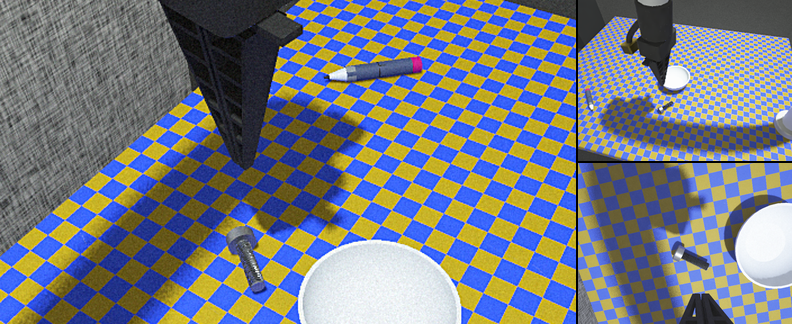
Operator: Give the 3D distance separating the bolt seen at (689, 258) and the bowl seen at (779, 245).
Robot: I'd say 13.4 cm.
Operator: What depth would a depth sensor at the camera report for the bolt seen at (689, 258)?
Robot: Approximately 21.5 cm.
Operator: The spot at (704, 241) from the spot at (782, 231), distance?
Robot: About 11.2 cm, straight-line.
